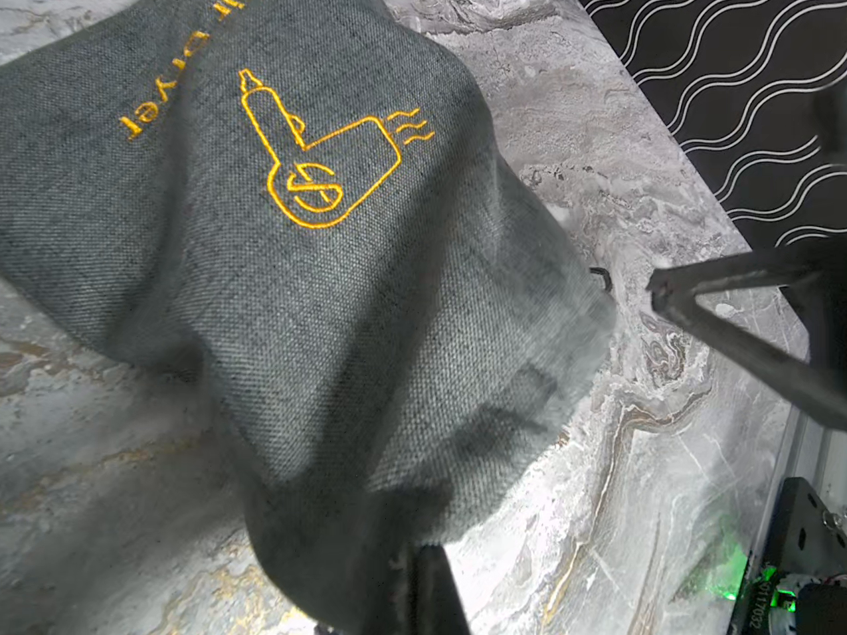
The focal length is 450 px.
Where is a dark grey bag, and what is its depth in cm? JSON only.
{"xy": [228, 177], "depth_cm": 16.5}
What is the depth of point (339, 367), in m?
0.142
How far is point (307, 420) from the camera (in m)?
0.134
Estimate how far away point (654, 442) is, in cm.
28.0
